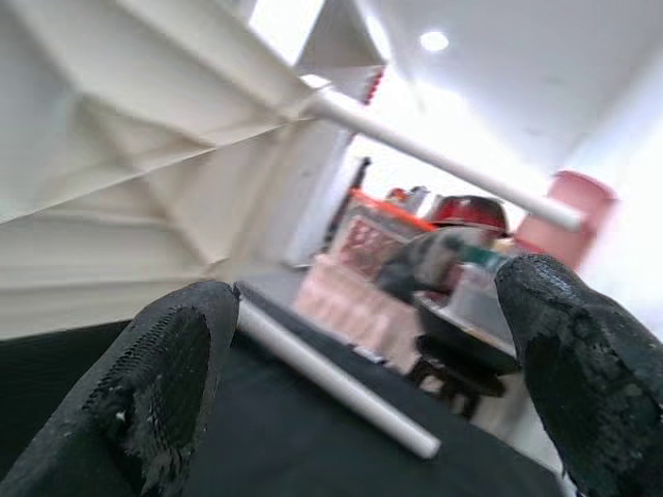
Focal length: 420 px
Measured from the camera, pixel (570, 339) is 0.07 m away.
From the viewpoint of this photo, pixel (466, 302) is 1.01 m away.
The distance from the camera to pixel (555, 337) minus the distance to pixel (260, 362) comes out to -0.50 m.
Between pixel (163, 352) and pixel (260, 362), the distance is 0.53 m.
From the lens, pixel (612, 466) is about 0.06 m away.
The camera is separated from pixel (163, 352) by 0.07 m.
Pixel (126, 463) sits 0.06 m from the camera.
